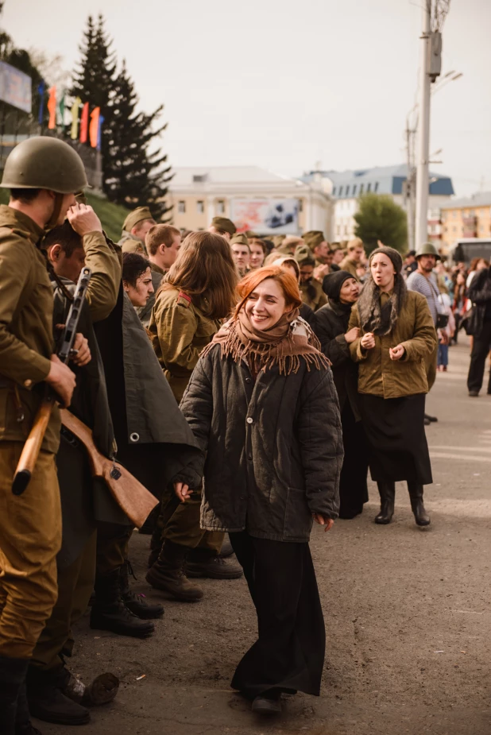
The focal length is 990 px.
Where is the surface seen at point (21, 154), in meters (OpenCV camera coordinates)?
(-0.78, -0.74, 3.47)

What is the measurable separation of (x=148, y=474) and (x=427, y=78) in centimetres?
1864

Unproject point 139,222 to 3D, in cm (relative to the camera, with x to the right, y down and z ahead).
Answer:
(-100, -138, 941)

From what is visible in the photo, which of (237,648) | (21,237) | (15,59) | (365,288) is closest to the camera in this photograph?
(21,237)

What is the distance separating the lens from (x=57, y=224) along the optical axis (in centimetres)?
361

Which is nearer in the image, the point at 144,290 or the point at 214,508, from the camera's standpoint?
the point at 214,508

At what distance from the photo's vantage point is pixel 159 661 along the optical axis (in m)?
4.59

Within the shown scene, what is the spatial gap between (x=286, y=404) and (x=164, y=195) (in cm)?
6440

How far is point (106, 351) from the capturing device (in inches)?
164

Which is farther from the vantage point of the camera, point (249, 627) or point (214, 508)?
point (249, 627)

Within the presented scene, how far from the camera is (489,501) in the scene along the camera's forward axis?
827 centimetres

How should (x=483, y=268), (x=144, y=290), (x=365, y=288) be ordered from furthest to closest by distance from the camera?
1. (x=483, y=268)
2. (x=365, y=288)
3. (x=144, y=290)

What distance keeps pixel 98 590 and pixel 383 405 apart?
314 cm

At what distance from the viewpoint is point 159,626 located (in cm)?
509

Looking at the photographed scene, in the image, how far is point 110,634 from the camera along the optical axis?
4934mm

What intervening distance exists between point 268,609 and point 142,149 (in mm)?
62214

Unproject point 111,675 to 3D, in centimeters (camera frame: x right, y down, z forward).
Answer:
(-56, 129, 417)

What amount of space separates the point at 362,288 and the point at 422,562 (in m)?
2.27

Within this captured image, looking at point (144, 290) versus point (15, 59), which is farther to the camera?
point (15, 59)

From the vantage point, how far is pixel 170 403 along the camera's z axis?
415 centimetres

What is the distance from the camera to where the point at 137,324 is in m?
4.21

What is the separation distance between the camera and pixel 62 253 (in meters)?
4.07

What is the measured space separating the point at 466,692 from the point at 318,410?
4.63ft
